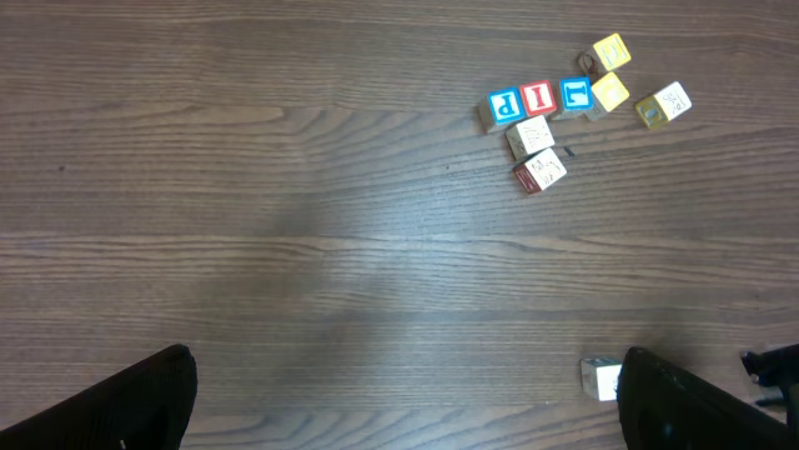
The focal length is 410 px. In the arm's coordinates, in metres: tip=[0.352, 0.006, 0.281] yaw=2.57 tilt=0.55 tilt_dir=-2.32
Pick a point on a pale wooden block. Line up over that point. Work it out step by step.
Pale wooden block: at (531, 138)
Going straight down, the gripper lands at: (365, 288)
Offset right in the picture: about 0.149 m
Offset up in the picture: about 0.142 m
Picture right, in the arm's axes = (cos(yaw), sin(yaw)) = (cos(2.57), sin(2.57)) = (-0.841, 0.541)
Picture up, in the arm's axes = (-sin(yaw), cos(yaw)) = (-0.541, -0.841)
Move = offset right * picture right + offset up * picture up = 0.149 * (-0.841, 0.541) + 0.142 * (-0.541, -0.841) = (-0.202, -0.039) m
New position = tip + move = (0.352, 0.006) + (-0.202, -0.039) = (0.150, -0.033) m
Distance to move = sqrt((-0.202)^2 + (-0.039)^2) = 0.206 m
Lined up before the move (within 0.02 m)? 0.206 >= 0.02, so no
